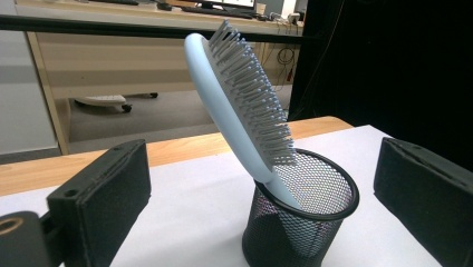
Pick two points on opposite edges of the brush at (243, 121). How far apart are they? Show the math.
Actual size ~ 4.1 cm
Edges: (222, 133), (279, 103)
Size in pixels = sqrt((279 - 222)**2 + (133 - 103)**2) = 64 px
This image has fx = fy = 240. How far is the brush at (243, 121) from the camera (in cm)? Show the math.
Distance = focal length * actual size / size in pixels = 240 * 4.1 / 64 = 15.4 cm
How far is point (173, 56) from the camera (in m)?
1.303
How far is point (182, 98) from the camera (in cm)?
211.9
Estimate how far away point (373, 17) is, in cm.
128.6
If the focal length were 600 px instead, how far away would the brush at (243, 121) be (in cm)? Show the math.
Distance = focal length * actual size / size in pixels = 600 * 4.1 / 64 = 38.4 cm
